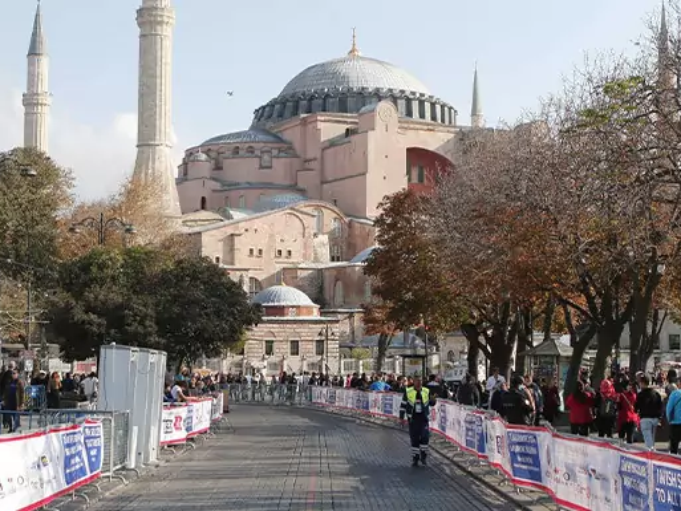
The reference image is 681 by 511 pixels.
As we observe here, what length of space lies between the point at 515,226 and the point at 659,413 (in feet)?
44.8

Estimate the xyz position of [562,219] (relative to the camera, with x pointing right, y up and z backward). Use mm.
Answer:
(4867, 787, -29687)

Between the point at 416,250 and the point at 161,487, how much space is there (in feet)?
104

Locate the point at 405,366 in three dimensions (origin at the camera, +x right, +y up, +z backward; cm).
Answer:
(321, -551, -6668)

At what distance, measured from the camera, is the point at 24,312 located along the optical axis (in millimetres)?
54218

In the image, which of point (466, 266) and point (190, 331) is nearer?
point (466, 266)

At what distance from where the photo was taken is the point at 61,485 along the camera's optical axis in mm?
13996

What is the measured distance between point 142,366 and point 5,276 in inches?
1839

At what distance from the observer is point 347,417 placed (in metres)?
42.7

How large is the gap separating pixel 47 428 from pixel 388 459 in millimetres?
9052

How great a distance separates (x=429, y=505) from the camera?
14.5 m

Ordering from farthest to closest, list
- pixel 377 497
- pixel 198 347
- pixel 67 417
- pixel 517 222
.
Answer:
1. pixel 198 347
2. pixel 517 222
3. pixel 67 417
4. pixel 377 497

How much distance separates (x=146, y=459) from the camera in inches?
765

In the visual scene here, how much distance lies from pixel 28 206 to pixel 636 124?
42947 mm

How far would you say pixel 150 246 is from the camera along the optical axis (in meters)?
70.8

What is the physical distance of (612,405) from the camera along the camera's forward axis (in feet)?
81.8

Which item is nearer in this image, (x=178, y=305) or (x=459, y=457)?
(x=459, y=457)

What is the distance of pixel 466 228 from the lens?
3900 cm

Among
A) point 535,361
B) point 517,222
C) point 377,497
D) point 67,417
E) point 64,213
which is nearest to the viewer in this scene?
point 377,497

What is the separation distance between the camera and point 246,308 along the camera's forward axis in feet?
185

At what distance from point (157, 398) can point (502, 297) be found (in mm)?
18386

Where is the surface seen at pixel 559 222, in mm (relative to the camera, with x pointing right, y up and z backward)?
(4829, 732, -29812)

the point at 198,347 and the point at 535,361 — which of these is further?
the point at 198,347
